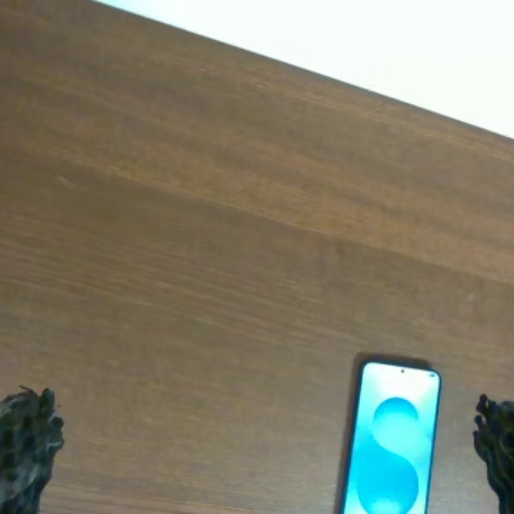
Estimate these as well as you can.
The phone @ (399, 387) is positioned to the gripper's right.
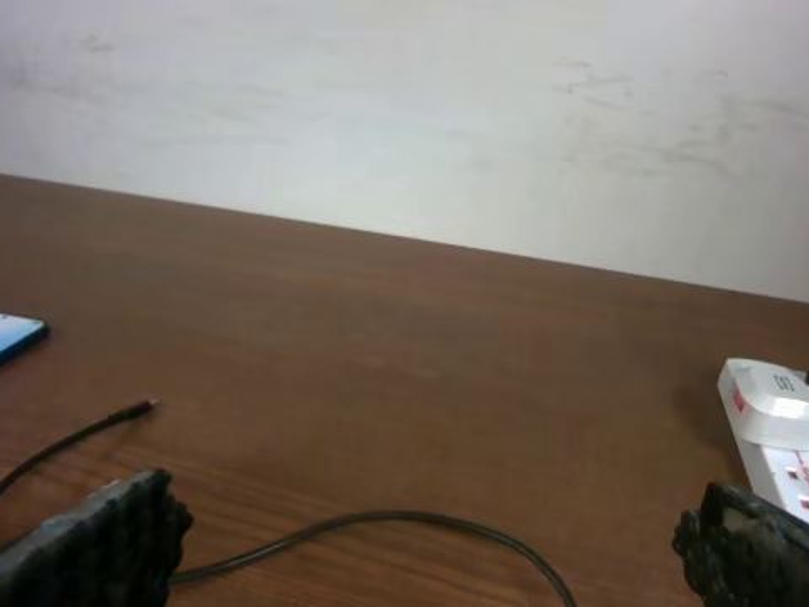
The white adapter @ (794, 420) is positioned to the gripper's right.
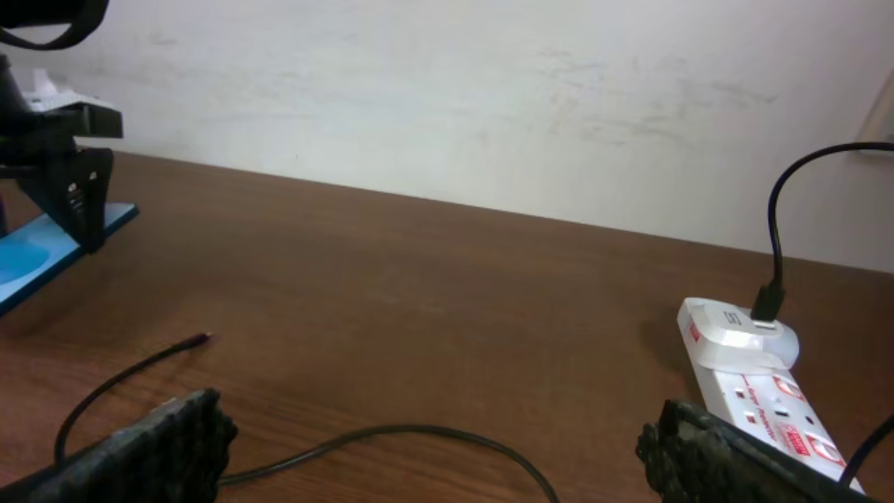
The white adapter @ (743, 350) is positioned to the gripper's right.
